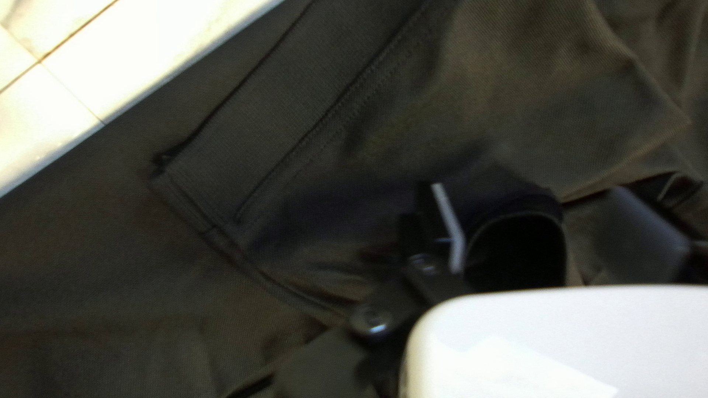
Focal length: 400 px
**Quick one: depth of point <51, 145>? In mm, please.**
139

**Judge whether point <447, 124> lies more than 100 mm away from the camera.**
Yes.

**please estimate depth for point <445, 307>
In mm, please.**
77

**Which is nearest the camera out of point <320, 48> and point <222, 334>?**
point <320, 48>

**How far does the camera sit from point <142, 275>? In mm, please.**
156

**Could you estimate how far point <641, 70> is from the camera? In mm, please.**
157

**What distance is there between point <222, 334> and point <445, 307>? In mm, please.**
131

**Give an estimate of the distance between point <447, 124> and point <641, 70>. In mm, please.**
79

